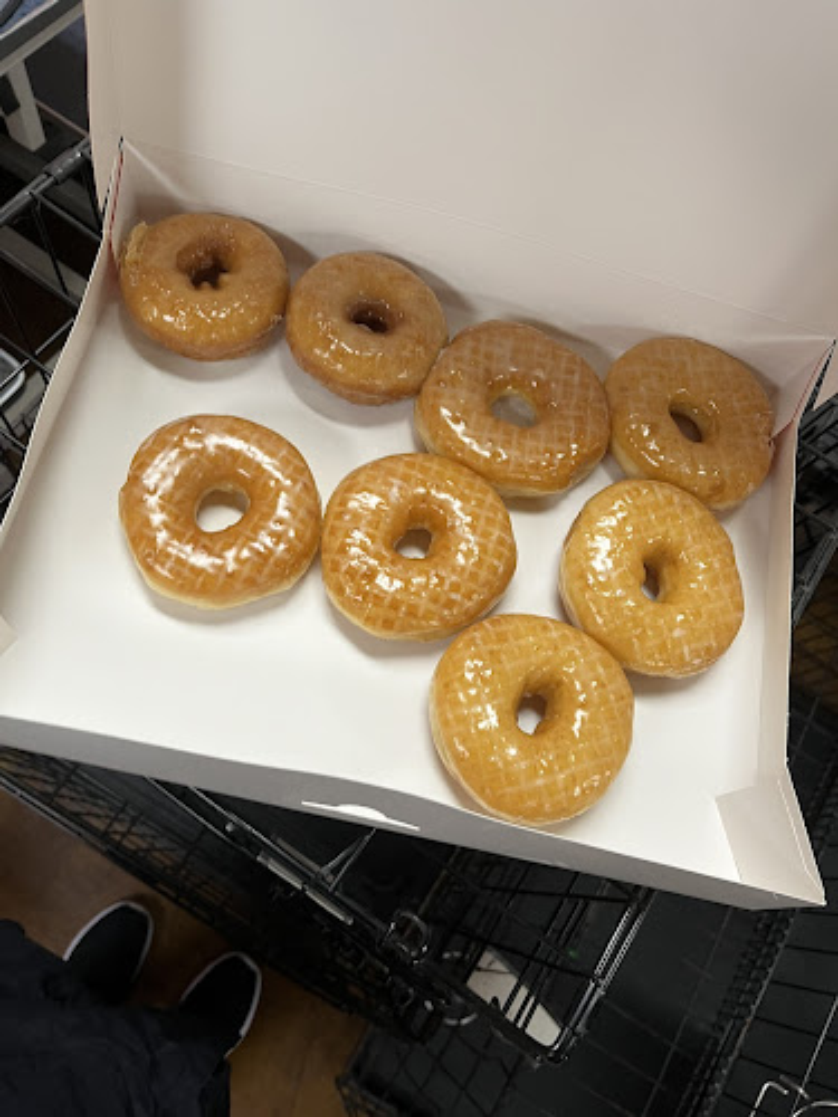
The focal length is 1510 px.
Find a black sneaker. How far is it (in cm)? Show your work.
Pixel: (112, 950)
Opposite edges: (92, 990), (135, 903)
Size in the image = sqrt((135 - 92)**2 + (990 - 903)**2) = 97 px
Real size ~ 13.0 cm
Depth = focal length * real size / size in the image = 1510 * 13.0 / 97 = 202.4 cm
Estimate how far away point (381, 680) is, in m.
1.567
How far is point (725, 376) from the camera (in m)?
1.637
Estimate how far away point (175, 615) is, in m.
1.550
